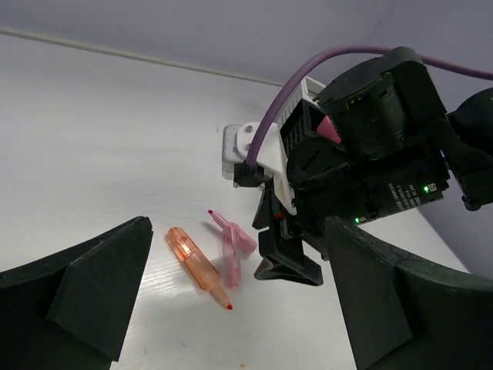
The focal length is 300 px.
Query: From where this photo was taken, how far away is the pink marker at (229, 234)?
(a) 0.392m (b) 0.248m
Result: a
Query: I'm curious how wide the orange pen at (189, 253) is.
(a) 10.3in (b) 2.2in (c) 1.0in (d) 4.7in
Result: c
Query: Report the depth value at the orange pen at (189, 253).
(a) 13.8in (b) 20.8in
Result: a
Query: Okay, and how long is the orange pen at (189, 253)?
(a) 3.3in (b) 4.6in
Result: b
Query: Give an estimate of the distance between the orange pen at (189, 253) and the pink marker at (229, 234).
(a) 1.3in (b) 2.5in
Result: b
